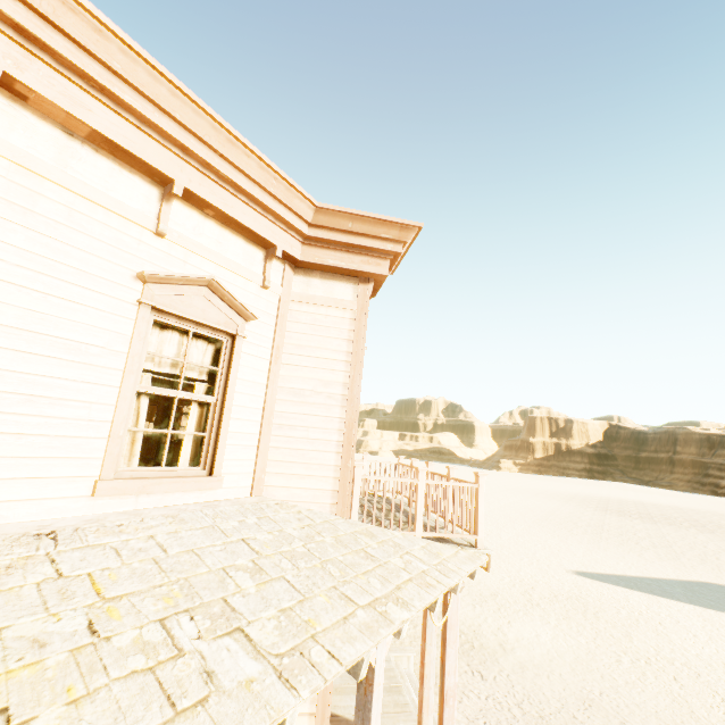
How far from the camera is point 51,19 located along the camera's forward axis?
9.05ft

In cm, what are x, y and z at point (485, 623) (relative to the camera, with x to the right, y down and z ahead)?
(353, 746, 1043)

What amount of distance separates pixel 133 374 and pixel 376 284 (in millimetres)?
3578

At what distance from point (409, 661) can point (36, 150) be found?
33.3 feet

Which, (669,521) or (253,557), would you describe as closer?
(253,557)

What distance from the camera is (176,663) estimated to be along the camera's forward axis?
2.05m

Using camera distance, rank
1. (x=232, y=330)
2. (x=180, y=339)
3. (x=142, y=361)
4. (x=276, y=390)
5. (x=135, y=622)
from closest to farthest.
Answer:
(x=135, y=622) → (x=142, y=361) → (x=180, y=339) → (x=232, y=330) → (x=276, y=390)

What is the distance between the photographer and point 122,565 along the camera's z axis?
2.68m

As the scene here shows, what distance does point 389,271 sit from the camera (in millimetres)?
5960

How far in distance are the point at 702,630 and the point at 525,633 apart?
20.5ft

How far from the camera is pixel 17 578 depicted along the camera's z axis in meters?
2.28

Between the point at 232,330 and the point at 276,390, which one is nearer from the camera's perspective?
the point at 232,330

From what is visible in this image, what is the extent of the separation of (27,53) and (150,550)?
3.99 meters

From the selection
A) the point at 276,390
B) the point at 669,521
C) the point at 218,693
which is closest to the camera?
the point at 218,693

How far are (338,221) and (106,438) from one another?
3.80 meters

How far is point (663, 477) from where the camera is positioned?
3066 inches

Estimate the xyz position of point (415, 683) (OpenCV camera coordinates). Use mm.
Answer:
(1053, 6418, 7284)

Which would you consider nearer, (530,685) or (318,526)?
(318,526)

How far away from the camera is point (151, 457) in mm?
11717

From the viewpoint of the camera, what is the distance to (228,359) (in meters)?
4.45

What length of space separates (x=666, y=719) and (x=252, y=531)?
9440 mm

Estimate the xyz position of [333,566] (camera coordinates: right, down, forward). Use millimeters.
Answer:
(-286, 1996, 3566)

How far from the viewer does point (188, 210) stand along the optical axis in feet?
13.3
